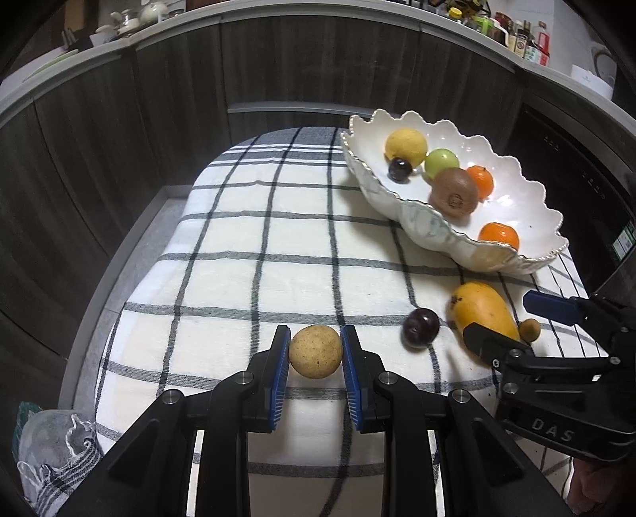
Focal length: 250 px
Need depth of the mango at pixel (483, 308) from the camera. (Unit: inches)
5.6 inches
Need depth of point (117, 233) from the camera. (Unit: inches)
26.6 inches
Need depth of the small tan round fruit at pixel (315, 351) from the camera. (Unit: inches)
4.0 inches
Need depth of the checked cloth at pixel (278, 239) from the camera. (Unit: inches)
8.3 inches
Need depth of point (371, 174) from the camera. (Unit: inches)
6.7 inches
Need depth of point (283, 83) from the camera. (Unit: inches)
23.3 inches
